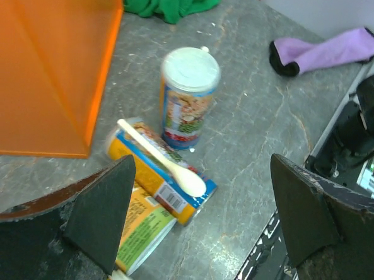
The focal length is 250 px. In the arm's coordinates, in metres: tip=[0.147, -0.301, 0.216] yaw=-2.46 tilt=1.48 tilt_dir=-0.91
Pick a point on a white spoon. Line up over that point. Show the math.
White spoon: at (165, 160)
Going straight down, the gripper lands at: (178, 223)
Offset right in the image ~ -0.021 m
Offset up in the image ~ 0.061 m
Image right, in the arm's axes = (cos(yaw), sin(yaw)) = (cos(-2.46), sin(-2.46)) = (-0.777, -0.630)
Image up, in the arm's axes = (-sin(yaw), cos(yaw)) = (0.630, -0.777)
Move = offset right * image right + offset up * image up = -0.021 * (-0.777, -0.630) + 0.061 * (0.630, -0.777) = (0.055, -0.034) m
Target = tip + move = (0.147, -0.301) + (0.055, -0.034) = (0.202, -0.335) m
Length of the move = sqrt(0.055**2 + (-0.034)**2) = 0.065 m
Lined up to begin with (within 0.02 m)? 0.065 >= 0.02, so no
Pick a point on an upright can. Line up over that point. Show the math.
Upright can: at (187, 100)
Going straight down, the gripper lands at: (178, 223)
Offset right in the image ~ -0.003 m
Offset up in the image ~ 0.111 m
Image right, in the arm's axes = (cos(yaw), sin(yaw)) = (cos(-2.46), sin(-2.46)) = (-0.777, -0.630)
Image up, in the arm's axes = (-sin(yaw), cos(yaw)) = (0.630, -0.777)
Move = offset right * image right + offset up * image up = -0.003 * (-0.777, -0.630) + 0.111 * (0.630, -0.777) = (0.072, -0.084) m
Target = tip + move = (0.147, -0.301) + (0.072, -0.084) = (0.219, -0.385) m
Length of the move = sqrt(0.072**2 + (-0.084)**2) = 0.111 m
Lined up to begin with (within 0.02 m)? 0.111 >= 0.02, so no
